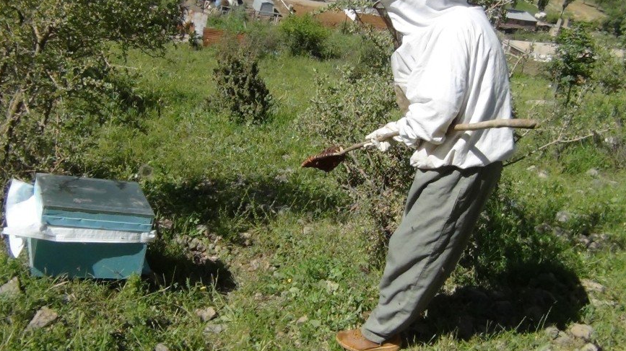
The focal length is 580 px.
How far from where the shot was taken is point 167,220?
13.5 feet

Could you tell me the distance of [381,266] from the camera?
3.75m

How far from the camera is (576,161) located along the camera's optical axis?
21.9 ft

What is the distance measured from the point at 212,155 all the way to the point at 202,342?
8.55ft

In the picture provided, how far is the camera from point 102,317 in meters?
2.96

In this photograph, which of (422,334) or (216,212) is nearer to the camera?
(422,334)

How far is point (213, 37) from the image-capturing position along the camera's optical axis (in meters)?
14.6

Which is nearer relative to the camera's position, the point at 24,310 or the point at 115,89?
the point at 24,310

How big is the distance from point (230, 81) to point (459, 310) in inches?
180

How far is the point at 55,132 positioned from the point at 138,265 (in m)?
1.17

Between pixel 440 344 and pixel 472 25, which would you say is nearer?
pixel 472 25

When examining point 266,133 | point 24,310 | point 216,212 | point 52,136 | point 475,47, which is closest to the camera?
point 475,47

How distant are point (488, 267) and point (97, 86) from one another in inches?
109

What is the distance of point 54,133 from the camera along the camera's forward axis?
3.65 metres

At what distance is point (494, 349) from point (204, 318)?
160 cm

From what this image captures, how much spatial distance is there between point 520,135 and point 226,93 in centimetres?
421

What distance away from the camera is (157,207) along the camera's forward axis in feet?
13.8

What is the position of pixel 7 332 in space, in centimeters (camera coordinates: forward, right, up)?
(274, -144, -74)

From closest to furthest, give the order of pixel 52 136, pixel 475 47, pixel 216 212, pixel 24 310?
pixel 475 47 < pixel 24 310 < pixel 52 136 < pixel 216 212

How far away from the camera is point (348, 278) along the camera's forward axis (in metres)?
3.59

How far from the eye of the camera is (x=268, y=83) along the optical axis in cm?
972

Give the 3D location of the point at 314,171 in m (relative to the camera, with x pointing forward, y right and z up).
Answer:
(5.23, 0.01, 0.03)

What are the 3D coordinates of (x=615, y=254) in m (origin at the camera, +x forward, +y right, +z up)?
(4.37, 2.30, -0.60)
